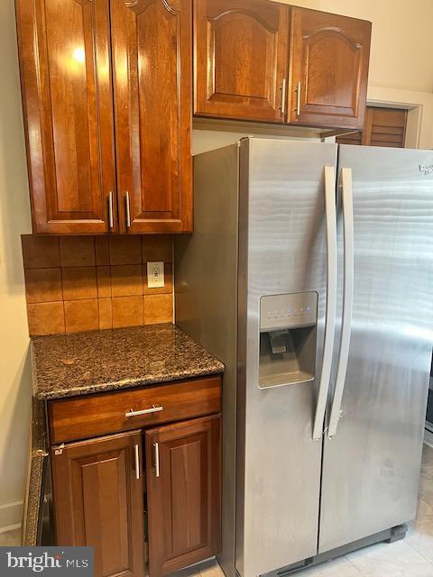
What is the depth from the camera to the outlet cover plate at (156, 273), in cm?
209.6
